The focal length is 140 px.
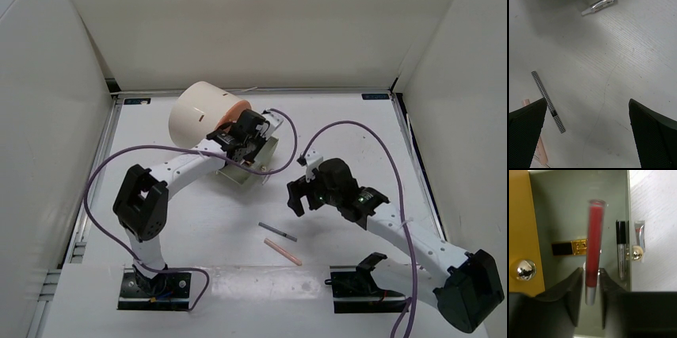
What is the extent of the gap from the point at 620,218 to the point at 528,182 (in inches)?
5.39

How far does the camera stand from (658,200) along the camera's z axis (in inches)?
8.48

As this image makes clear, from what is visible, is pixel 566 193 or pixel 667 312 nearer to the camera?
pixel 667 312

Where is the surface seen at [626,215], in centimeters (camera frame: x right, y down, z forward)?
(5.2, -6.0, 21.5)

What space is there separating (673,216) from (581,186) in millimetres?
150

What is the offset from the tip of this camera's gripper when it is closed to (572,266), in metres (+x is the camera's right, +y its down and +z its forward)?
(-0.033, 0.005, 0.096)

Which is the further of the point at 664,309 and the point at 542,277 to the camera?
the point at 542,277

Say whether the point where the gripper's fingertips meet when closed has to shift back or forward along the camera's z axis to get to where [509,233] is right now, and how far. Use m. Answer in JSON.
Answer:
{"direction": "back", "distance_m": 0.020}

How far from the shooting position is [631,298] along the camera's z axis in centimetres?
3.4

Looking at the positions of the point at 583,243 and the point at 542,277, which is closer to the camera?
the point at 542,277

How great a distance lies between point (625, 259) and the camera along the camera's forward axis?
209 millimetres

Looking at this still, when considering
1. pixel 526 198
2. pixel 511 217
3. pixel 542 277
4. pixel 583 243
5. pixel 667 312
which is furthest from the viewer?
pixel 583 243

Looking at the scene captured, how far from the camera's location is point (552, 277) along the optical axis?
0.248m

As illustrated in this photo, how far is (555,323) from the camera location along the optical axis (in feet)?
0.205

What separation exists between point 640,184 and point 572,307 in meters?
0.212

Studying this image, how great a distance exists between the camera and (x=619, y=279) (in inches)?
8.89

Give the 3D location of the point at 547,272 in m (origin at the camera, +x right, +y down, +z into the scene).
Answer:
(-0.082, 0.034, 0.247)

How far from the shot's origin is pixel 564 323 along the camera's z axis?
0.243 ft

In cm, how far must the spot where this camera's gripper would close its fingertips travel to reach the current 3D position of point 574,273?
3.0

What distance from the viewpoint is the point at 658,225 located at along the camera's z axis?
0.222 m

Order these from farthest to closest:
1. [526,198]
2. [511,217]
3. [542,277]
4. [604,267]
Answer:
1. [604,267]
2. [542,277]
3. [526,198]
4. [511,217]

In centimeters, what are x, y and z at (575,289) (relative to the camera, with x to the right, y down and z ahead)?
(-1.4, 2.6, 10.4)

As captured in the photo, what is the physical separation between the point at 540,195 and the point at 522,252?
90mm

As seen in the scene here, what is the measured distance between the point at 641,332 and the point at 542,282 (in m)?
0.166

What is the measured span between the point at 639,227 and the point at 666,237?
47 mm

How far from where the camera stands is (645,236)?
9.05 inches

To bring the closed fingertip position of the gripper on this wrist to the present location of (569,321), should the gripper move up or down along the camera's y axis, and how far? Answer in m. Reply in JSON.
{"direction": "down", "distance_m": 0.025}
